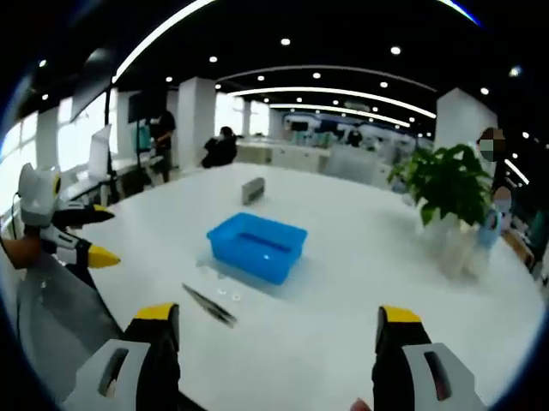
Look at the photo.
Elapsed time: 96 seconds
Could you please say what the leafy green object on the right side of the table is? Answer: It is a potted plant.
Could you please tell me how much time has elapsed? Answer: 96 seconds
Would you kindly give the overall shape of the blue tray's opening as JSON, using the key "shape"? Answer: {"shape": "rectangular"}
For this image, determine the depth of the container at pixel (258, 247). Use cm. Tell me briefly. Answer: Looks like 39.7 centimetres.
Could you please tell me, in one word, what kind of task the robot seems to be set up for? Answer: Manipulation
